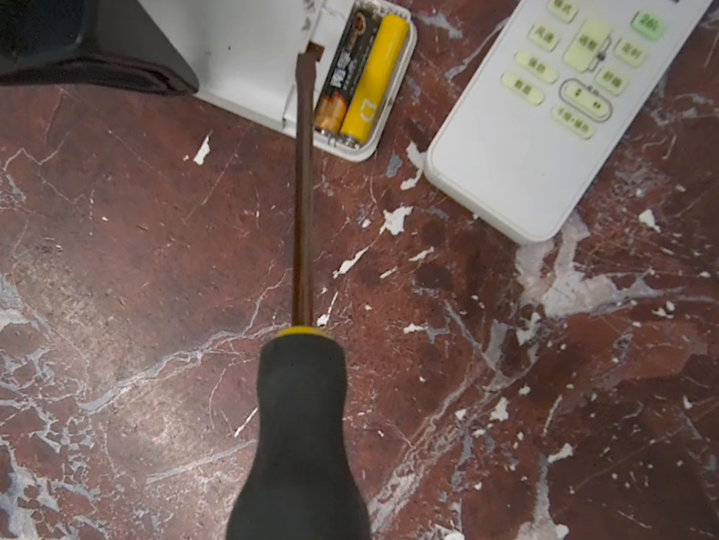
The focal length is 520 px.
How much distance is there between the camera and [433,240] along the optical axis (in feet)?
0.706

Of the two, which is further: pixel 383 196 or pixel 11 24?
pixel 383 196

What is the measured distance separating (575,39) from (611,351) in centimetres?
10.7

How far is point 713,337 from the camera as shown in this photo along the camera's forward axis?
21.6 cm

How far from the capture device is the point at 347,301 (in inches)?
8.37

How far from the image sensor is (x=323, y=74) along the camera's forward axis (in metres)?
0.203

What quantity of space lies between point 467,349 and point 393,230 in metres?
0.054

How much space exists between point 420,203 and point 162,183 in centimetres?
10.7

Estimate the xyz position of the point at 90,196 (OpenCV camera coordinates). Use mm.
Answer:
(-115, -29, 213)

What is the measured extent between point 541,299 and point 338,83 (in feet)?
0.362

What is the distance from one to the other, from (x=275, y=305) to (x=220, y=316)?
0.024 metres

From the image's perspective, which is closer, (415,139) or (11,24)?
(11,24)

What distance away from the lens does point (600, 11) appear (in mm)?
205

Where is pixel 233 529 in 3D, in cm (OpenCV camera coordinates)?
(-2.0, 3.8, 7.6)

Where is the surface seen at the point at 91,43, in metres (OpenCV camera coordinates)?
(-0.063, -0.049, 0.121)

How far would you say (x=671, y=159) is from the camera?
22.0cm

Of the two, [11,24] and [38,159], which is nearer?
[11,24]

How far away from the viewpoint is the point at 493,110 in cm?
20.2

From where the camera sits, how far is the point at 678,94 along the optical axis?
221 mm

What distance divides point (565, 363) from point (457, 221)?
0.067 metres

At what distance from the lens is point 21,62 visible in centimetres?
12.4
